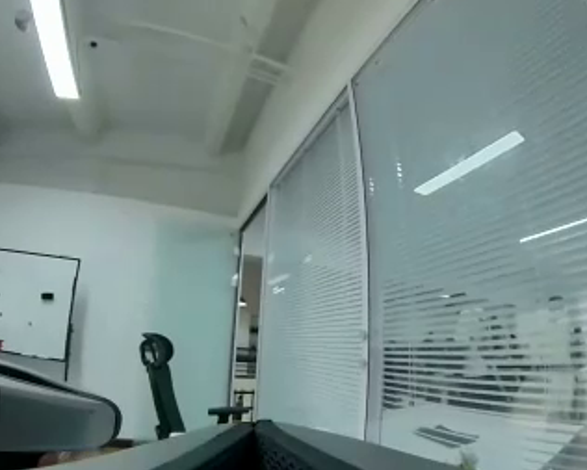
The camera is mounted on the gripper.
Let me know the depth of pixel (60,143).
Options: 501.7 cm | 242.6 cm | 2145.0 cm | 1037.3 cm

242.6 cm

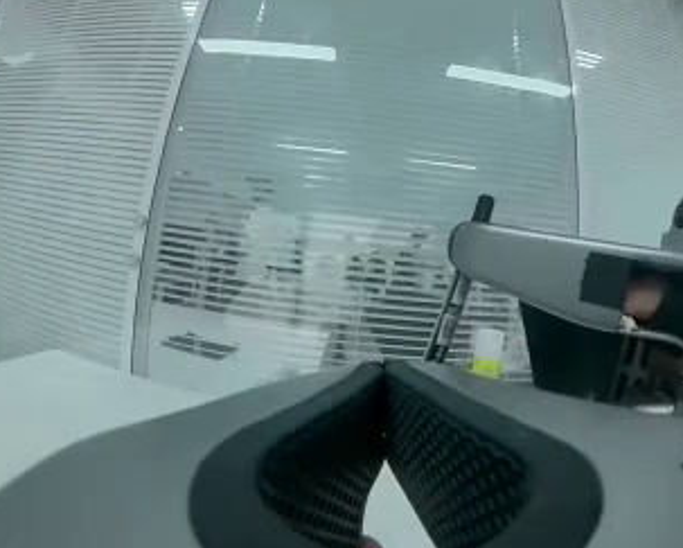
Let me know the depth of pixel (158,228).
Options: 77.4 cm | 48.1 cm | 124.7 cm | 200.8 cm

77.4 cm

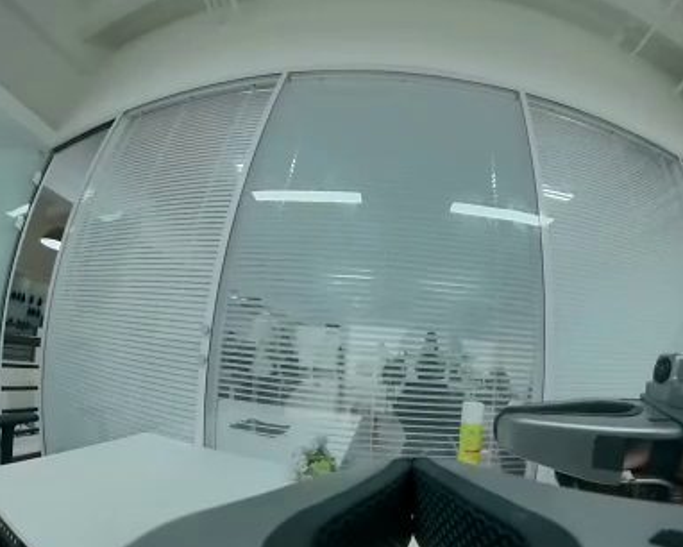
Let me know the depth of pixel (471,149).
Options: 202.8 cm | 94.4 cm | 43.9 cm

94.4 cm

